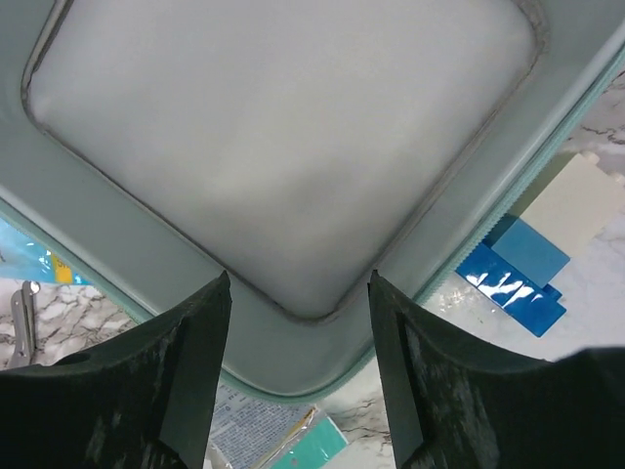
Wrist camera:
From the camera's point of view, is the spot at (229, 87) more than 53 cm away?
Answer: no
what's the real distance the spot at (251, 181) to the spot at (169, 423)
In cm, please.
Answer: 15.6 cm
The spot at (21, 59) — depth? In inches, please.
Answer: 8.7 in
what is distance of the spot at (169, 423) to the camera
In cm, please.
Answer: 8.6 cm
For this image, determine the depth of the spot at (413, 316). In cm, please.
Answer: 10.3 cm
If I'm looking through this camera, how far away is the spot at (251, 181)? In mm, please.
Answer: 223 mm
